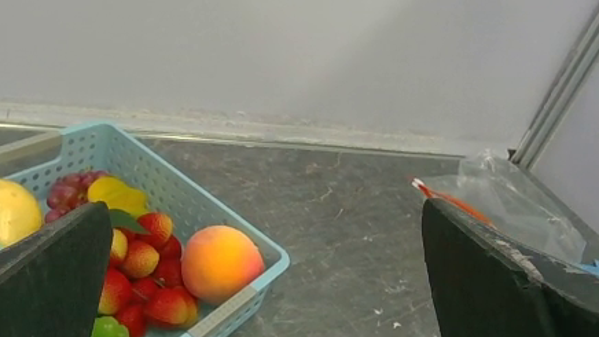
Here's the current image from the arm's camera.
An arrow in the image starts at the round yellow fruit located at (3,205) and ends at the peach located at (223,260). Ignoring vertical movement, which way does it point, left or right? right
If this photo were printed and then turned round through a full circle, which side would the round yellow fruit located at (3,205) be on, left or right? left
